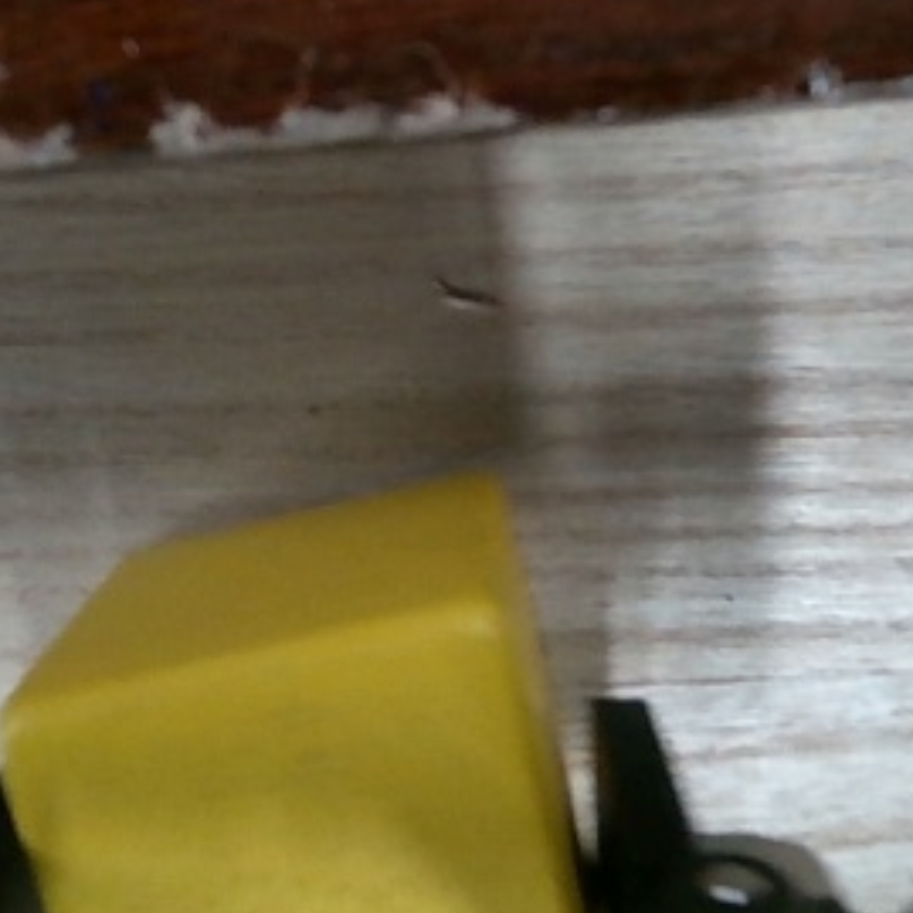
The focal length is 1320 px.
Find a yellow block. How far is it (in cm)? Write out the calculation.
Location: (280, 768)
Opposite edges: (43, 883), (557, 770)
Span in pixels = √((557 − 43)² + (883 − 770)²) = 526 px
Actual span ≈ 4.8 cm
Distance from the camera = focal length × actual span / span in pixels = 1320 × 4.8 / 526 = 12.0 cm
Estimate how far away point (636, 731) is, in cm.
14.5
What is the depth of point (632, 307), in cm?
15.2
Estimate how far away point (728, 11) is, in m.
0.067
